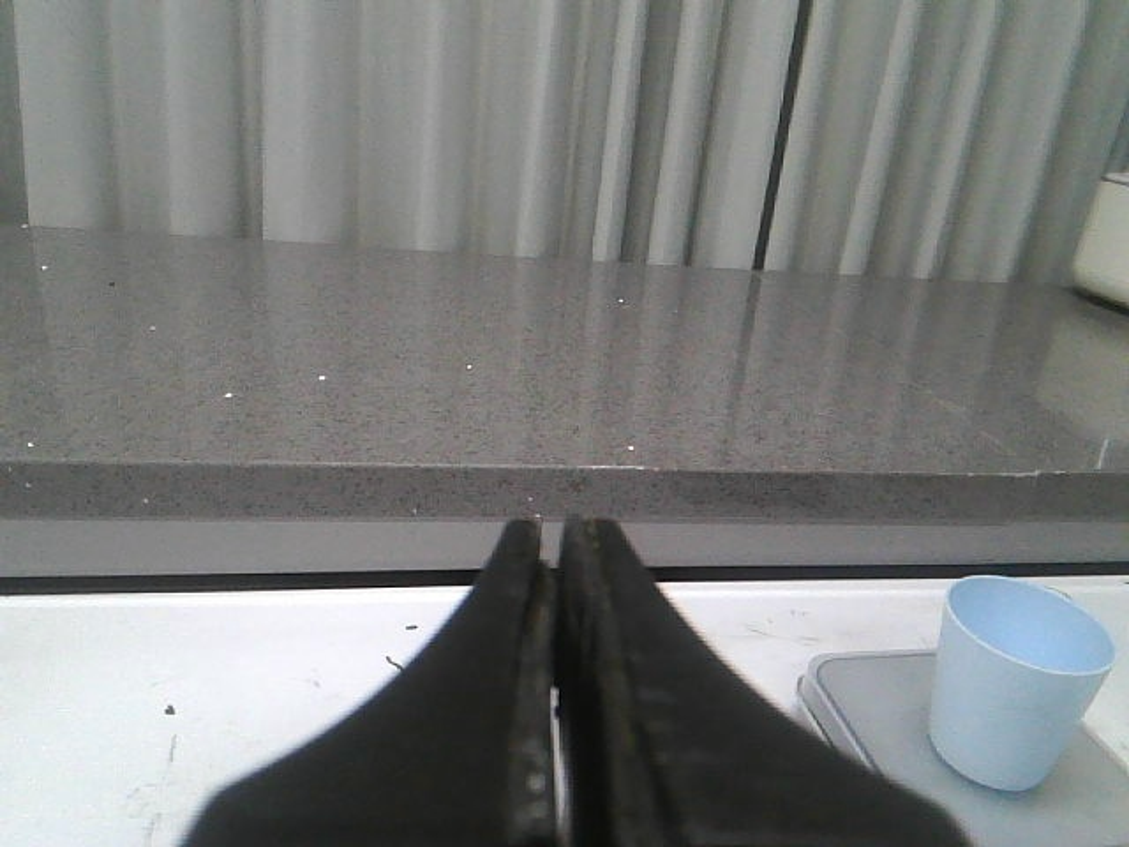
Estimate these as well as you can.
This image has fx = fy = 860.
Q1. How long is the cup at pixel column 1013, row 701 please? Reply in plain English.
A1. Estimated 102 millimetres.

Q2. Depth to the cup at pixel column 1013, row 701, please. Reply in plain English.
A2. It's roughly 404 millimetres from the lens.

